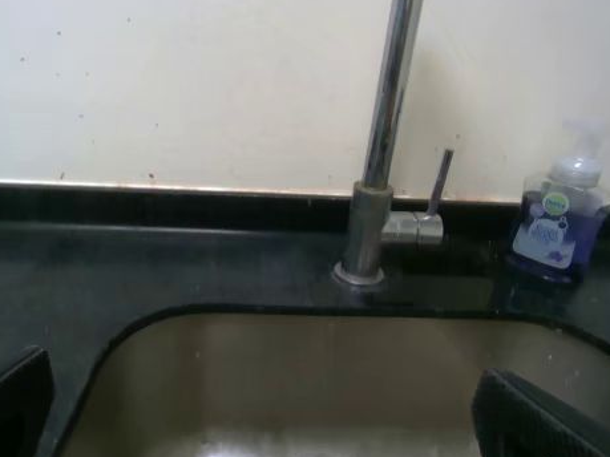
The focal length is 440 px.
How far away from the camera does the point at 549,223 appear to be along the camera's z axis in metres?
0.372

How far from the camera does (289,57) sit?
1.266 feet

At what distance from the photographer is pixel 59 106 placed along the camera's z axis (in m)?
0.390

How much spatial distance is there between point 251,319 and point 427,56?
10.55 inches

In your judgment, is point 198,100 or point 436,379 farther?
point 198,100

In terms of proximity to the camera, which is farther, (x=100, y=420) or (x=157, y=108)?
(x=157, y=108)

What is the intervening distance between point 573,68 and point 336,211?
0.243m

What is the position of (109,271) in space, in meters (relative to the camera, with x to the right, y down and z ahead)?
(-0.169, 0.037, 0.359)

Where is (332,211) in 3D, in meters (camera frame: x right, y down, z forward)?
(0.026, -0.016, 0.436)

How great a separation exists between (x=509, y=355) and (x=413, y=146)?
0.199 metres

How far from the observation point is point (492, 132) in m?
0.422

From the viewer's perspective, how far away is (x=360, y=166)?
1.368 ft

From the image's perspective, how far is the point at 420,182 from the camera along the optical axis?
1.432 feet

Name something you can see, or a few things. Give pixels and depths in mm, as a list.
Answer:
- faucet (384, 144): 323 mm
- soap bottle (560, 218): 367 mm

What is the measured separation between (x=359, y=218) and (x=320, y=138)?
0.381 feet

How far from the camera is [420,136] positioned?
16.36 inches

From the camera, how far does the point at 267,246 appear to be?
409 millimetres
